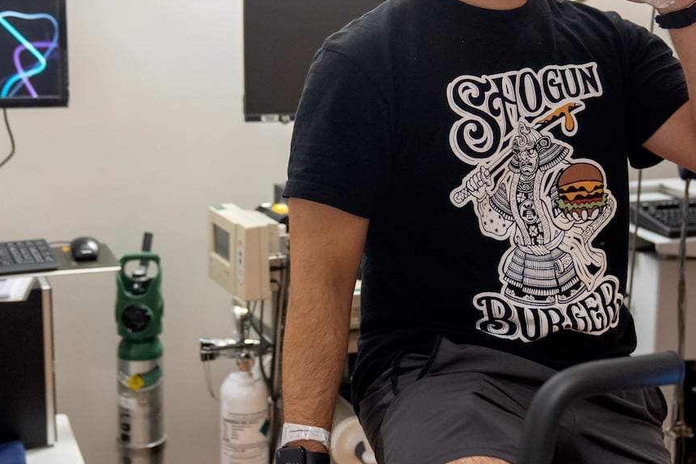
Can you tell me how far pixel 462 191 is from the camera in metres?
1.48

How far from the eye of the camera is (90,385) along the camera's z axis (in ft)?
9.59

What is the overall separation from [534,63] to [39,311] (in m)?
1.48

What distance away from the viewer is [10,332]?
8.36 ft

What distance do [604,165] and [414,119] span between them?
298mm

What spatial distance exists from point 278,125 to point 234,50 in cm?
24

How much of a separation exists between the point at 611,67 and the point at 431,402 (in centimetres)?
60

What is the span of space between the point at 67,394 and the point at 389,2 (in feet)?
5.62

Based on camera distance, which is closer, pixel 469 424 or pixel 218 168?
pixel 469 424

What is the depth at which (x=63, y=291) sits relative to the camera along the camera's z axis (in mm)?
2850

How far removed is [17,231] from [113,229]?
0.24 metres

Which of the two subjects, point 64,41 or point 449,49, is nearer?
point 449,49

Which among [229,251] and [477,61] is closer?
[477,61]

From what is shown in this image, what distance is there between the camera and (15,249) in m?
2.37

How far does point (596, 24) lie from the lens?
5.46ft

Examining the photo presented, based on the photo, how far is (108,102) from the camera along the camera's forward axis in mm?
2781

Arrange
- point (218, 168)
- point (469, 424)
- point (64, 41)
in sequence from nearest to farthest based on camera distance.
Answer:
point (469, 424) < point (64, 41) < point (218, 168)

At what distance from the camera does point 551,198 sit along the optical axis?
151cm

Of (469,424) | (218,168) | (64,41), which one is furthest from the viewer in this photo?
(218,168)

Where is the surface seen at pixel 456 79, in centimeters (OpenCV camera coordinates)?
(15, -22, 152)

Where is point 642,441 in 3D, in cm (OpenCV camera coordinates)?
(39, 28, 143)

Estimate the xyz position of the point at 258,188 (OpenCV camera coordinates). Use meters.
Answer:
(-0.25, -0.12, 2.98)

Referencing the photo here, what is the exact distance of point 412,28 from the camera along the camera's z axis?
1.55 metres
